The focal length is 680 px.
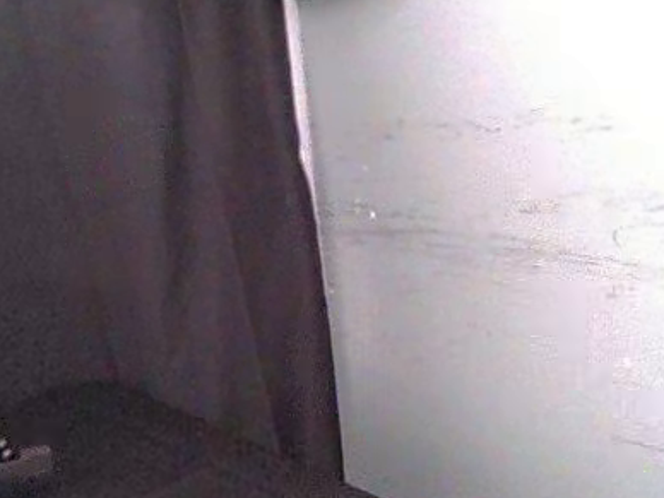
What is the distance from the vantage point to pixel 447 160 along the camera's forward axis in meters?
0.80

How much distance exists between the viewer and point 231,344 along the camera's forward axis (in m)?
0.95

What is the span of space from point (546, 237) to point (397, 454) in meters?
0.40

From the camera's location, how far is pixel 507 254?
2.532 ft

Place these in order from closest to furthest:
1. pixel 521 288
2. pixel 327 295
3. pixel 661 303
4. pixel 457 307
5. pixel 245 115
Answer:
pixel 661 303 → pixel 521 288 → pixel 457 307 → pixel 245 115 → pixel 327 295

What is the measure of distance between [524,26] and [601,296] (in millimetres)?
286

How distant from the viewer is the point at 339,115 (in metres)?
0.89

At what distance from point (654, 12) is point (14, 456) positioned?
63.6 centimetres

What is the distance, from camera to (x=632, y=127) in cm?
65.7

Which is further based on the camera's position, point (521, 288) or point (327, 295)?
point (327, 295)

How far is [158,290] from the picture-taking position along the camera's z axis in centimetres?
90.3

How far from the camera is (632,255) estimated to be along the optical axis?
68.2 centimetres

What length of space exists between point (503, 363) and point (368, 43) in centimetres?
41.8

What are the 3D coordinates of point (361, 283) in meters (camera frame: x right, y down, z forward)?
(0.040, 0.048, 0.930)

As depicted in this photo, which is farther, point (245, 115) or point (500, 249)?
point (245, 115)

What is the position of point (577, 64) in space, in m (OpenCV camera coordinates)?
(0.237, -0.178, 0.678)

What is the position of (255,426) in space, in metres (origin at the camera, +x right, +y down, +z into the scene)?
(-0.113, 0.265, 0.986)

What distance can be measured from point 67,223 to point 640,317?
0.67 metres

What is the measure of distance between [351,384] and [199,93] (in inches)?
18.16

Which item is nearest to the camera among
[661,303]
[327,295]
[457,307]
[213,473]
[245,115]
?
[213,473]

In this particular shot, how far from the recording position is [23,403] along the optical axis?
0.83 m

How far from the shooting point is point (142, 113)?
854mm
